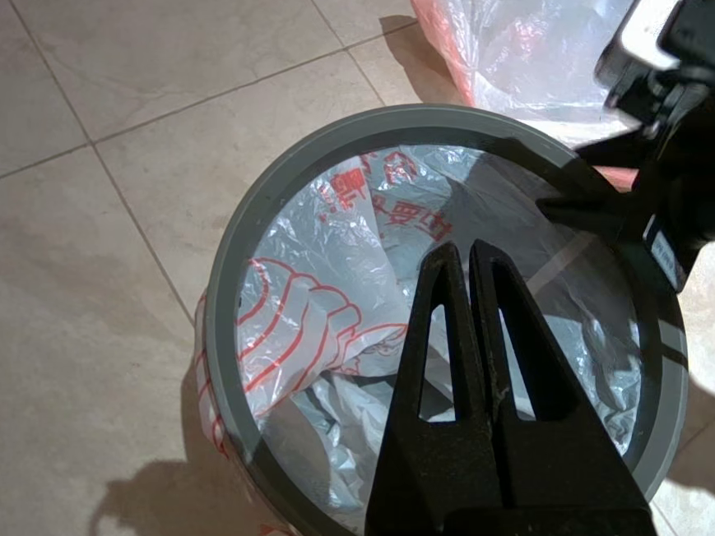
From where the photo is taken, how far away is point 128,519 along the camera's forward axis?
499 millimetres

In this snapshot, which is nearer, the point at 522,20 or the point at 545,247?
the point at 545,247

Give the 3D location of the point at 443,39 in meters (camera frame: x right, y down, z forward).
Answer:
(0.095, -0.252, 0.592)

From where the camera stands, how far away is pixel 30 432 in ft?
1.710

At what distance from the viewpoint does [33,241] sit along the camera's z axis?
1.921 feet

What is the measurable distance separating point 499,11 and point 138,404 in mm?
568

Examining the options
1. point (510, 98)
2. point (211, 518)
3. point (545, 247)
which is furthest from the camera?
point (510, 98)

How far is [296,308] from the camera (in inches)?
10.55

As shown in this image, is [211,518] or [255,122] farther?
[255,122]

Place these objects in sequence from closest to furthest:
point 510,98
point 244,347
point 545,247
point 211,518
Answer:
1. point 244,347
2. point 545,247
3. point 211,518
4. point 510,98

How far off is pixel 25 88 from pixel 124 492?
0.458 metres

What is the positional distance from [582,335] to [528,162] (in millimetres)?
101

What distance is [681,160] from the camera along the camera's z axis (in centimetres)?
26.1

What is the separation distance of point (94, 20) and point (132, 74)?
9.0cm

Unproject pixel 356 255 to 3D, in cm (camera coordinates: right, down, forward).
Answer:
(0.0, -0.7, 28.9)

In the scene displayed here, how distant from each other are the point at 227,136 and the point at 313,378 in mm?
447

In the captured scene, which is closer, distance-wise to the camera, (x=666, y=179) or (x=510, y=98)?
(x=666, y=179)

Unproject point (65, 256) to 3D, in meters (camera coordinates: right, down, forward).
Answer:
(-0.297, -0.011, 0.582)

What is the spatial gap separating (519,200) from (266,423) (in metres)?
0.181

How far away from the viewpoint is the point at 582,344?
278mm

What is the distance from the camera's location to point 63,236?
1.934 feet

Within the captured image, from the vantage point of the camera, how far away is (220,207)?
2.003 ft

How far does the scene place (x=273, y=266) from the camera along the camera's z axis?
0.263 m
